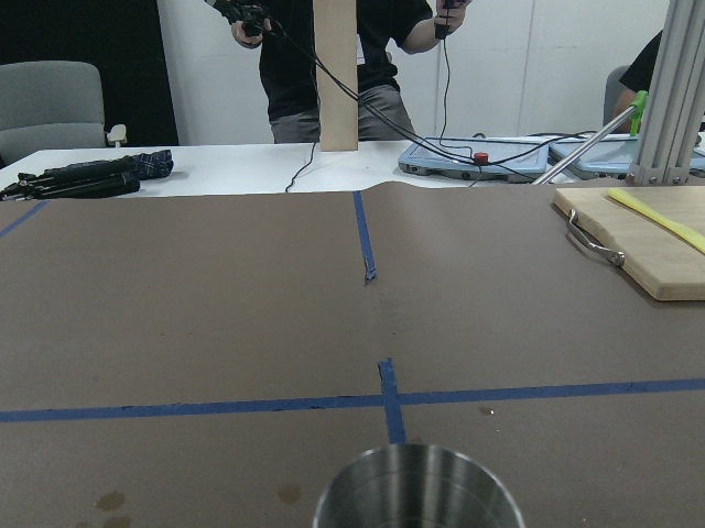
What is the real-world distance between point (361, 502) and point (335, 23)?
1.168 metres

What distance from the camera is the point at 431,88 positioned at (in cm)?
247.4

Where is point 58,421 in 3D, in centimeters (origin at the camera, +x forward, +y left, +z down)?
(31.1, 17.9, 9.5)

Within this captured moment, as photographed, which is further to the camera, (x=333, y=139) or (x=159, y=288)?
(x=333, y=139)

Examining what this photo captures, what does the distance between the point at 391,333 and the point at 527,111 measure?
2.466m

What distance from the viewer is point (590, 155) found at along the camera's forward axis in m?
1.079

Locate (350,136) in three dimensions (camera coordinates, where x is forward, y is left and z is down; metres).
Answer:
(1.247, 0.006, -0.317)

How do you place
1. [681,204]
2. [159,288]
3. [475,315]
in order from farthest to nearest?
[681,204] > [159,288] > [475,315]

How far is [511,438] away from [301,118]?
4.396ft

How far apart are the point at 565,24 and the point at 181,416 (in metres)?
2.642

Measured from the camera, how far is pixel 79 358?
0.368 meters

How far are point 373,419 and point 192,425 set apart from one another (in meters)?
0.109

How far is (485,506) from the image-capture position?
0.128 metres

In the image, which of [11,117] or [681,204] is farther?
[11,117]

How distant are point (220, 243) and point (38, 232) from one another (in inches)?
8.63

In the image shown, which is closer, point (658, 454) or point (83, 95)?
point (658, 454)

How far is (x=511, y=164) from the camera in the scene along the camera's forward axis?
1.027m

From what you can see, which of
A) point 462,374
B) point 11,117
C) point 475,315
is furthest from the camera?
point 11,117

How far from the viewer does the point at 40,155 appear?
127.8 cm

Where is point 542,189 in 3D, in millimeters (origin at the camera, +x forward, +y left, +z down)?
(666, -246, -100)

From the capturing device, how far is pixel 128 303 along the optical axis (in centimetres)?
43.5

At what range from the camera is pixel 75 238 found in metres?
0.558

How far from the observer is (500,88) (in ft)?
8.187
